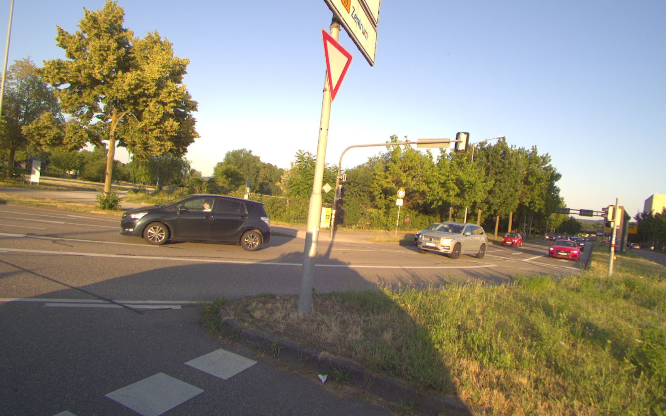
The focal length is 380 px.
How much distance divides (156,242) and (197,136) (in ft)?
41.3

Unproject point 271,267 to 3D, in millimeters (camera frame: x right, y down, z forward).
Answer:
(-1517, 1413, 9368)

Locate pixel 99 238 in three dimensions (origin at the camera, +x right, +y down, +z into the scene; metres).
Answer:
(-6.62, 0.83, 10.66)

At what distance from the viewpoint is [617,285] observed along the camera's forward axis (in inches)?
438

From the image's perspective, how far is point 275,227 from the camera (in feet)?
40.3

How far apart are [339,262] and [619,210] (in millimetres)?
13663

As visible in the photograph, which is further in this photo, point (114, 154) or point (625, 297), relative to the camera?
point (114, 154)

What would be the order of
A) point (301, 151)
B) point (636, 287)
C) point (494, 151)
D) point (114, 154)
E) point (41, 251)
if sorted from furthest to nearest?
point (494, 151) > point (301, 151) > point (114, 154) > point (636, 287) > point (41, 251)

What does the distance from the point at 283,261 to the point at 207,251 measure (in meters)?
2.20

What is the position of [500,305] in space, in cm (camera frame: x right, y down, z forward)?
(287, 161, 656)

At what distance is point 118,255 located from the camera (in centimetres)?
842

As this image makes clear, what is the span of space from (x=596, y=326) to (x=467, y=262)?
1138 centimetres

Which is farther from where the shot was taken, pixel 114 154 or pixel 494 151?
pixel 494 151

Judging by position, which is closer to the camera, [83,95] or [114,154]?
[83,95]

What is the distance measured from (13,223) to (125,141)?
9.59m

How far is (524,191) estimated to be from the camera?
5598 cm

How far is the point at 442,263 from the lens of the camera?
15649 mm

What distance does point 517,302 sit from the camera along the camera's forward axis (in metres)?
7.16

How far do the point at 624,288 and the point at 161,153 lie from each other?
1974 centimetres

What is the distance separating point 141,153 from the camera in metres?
20.1

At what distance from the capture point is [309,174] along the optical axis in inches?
1269

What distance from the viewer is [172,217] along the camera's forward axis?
1079cm

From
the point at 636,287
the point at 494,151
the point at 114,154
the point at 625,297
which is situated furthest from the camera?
the point at 494,151
